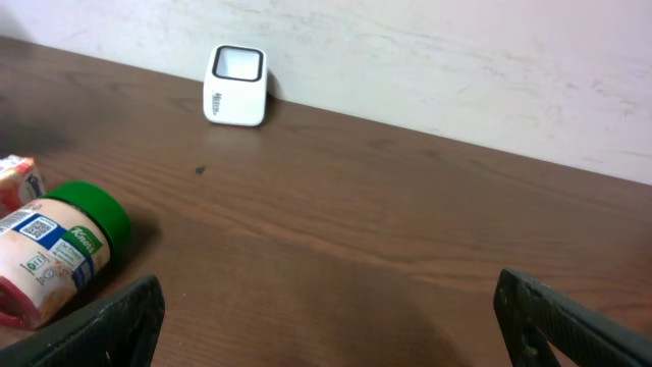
Could you check which is nearer to the camera, pixel (489,136) or pixel (441,209)? Pixel (441,209).
Which is the far one, pixel (387,341) or pixel (62,59)? Pixel (62,59).
How distant is pixel (441,209) from pixel (639,175) in inches? Round it. Say it as you would aloud. Eighteen inches.
